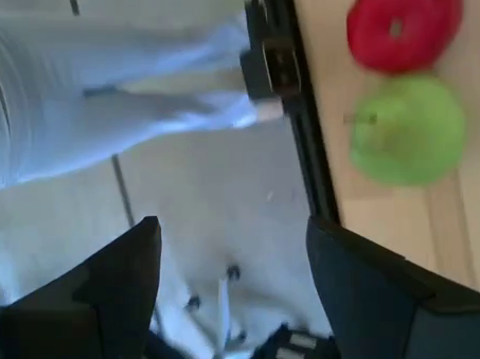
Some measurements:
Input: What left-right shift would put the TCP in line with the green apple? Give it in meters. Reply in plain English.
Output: For the green apple: 0.107 m to the right.
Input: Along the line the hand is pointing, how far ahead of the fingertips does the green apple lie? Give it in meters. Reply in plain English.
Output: Something like 0.097 m.
